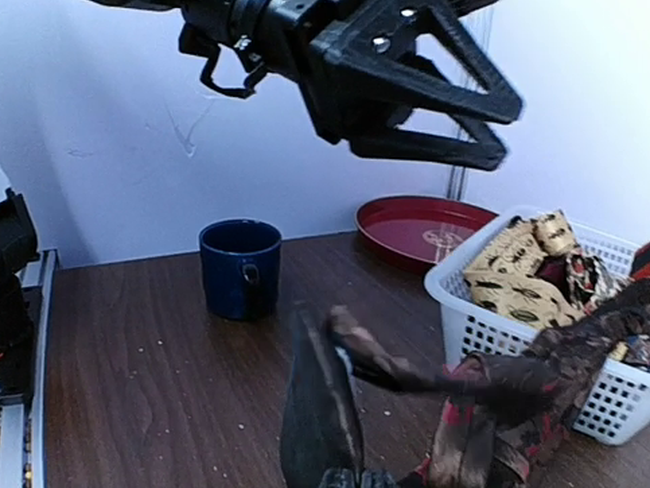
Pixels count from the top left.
Q: Would pixel column 639, row 236 be more than 20 cm from the camera in this shot? Return a boolean.
A: true
Q: pixel column 151, row 15 further from lens than pixel column 260, row 339
Return a boolean.
A: true
Q: Which of pixel column 637, row 268 and pixel column 600, row 469 is the camera farther from?
A: pixel column 637, row 268
Q: Is pixel column 249, row 147 further away from the camera than pixel column 320, row 24? Return a boolean.
A: true
Q: Checking: how far is pixel column 637, row 268 from pixel column 600, row 469? I need it in cm.
A: approx. 32.2 cm
Q: Can you estimate how far pixel column 249, row 147 is from pixel column 320, row 24? I need it in cm.
A: approx. 50.8 cm
Q: Q: distance between pixel column 639, row 236 and pixel column 151, row 15? I need it in cm.
A: approx. 75.1 cm
